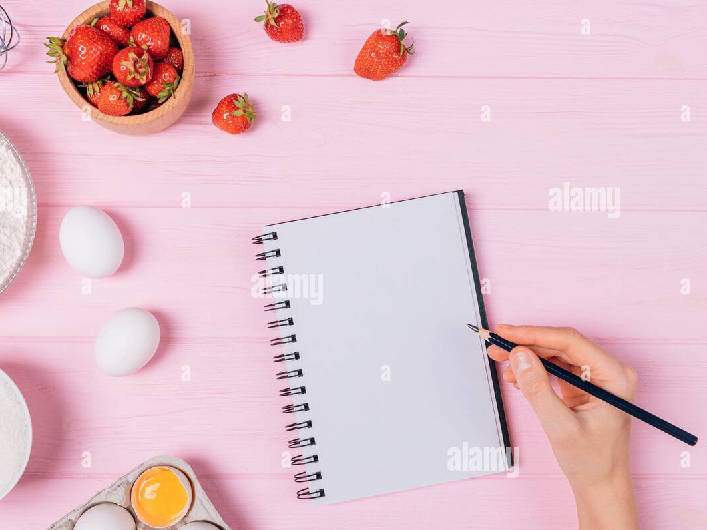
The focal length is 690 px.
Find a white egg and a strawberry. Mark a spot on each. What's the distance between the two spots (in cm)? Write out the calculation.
White egg: at (91, 242), depth: about 48.9 cm
Strawberry: at (84, 52), depth: about 46.8 cm
Difference across the image: about 12.6 cm
Depth difference = 48.9 - 46.8 = 2.1 cm
Total distance = sqrt(difference across the image^2 + depth difference^2) = sqrt(12.6^2 + 2.1^2) = 12.8 cm
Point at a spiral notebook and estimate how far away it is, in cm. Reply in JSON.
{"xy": [383, 349], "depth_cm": 53.0}
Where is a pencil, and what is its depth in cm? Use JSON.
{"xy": [595, 391], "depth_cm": 48.4}
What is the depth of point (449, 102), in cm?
54.5
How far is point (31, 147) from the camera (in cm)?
53.2
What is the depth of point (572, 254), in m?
0.546
